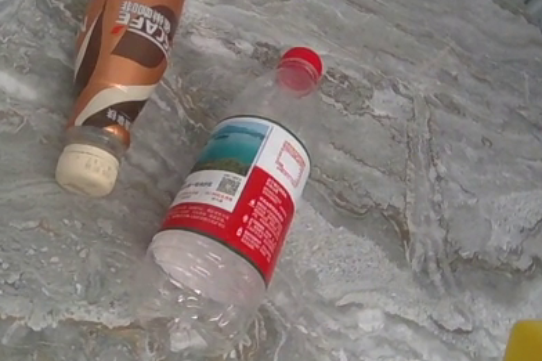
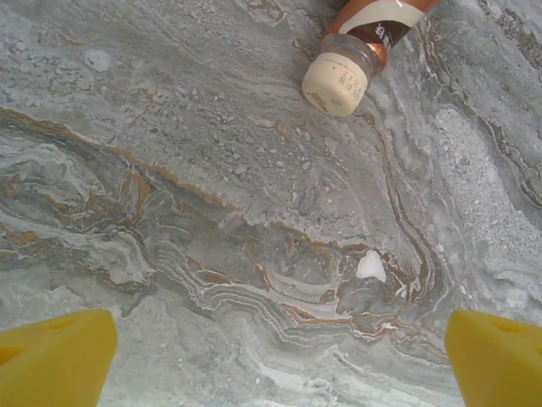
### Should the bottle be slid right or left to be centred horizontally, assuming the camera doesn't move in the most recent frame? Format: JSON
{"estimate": "left"}

